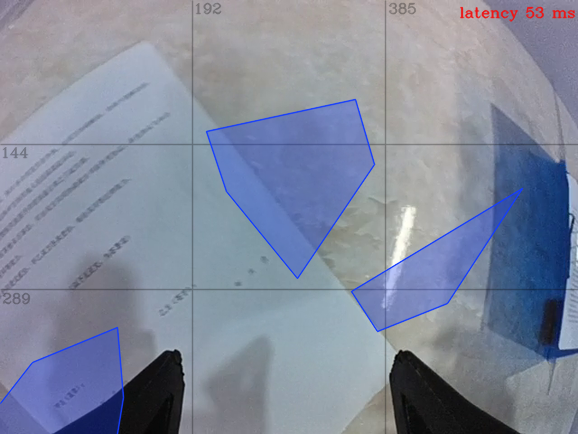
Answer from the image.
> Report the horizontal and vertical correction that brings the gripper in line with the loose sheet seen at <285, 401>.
left by 0cm, down by 10cm
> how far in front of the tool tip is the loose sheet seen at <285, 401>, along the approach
approximately 4cm
